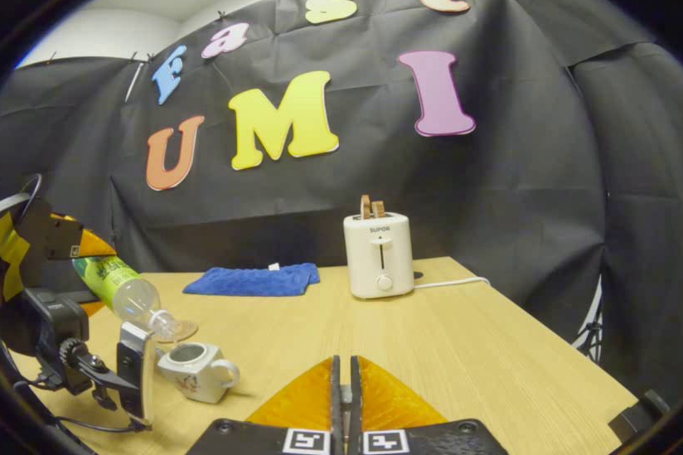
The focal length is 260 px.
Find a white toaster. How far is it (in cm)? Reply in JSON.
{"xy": [377, 234], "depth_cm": 46.6}
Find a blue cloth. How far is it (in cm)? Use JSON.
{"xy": [230, 283], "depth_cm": 62.3}
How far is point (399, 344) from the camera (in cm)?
31.6
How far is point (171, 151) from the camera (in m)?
0.80
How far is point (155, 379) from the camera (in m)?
0.22
